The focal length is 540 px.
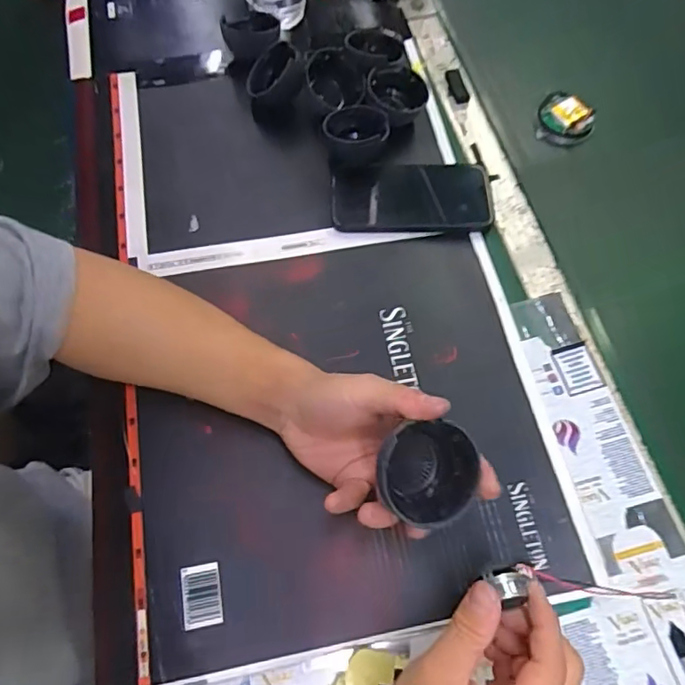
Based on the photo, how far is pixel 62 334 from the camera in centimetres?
39.9

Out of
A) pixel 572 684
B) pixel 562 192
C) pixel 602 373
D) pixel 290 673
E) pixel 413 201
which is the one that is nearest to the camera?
pixel 572 684

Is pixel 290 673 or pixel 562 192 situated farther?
pixel 562 192

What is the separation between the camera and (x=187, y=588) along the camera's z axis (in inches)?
14.75

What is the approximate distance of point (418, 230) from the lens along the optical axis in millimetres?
491

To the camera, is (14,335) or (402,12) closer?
(14,335)

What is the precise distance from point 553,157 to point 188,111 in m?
0.381

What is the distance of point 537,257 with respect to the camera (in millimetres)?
492

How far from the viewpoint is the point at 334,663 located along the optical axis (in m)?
0.361

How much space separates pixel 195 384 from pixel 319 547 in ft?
0.486

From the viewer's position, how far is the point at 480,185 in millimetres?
503

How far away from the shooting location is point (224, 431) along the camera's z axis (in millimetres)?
420

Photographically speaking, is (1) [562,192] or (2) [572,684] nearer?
(2) [572,684]

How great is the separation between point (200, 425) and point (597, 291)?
0.464 meters

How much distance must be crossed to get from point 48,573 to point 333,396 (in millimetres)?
260

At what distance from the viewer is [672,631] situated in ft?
1.202

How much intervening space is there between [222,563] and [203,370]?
13.7cm

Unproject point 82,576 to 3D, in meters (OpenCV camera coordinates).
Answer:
(-0.235, 0.211, 0.490)

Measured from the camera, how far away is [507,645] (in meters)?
0.309

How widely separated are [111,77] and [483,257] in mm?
415

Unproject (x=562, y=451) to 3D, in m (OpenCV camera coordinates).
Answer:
(0.169, 0.084, 0.417)

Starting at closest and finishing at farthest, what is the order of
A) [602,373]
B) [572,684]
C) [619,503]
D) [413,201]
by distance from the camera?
1. [572,684]
2. [619,503]
3. [602,373]
4. [413,201]

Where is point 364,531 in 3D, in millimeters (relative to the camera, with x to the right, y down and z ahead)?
(16, 137, 393)
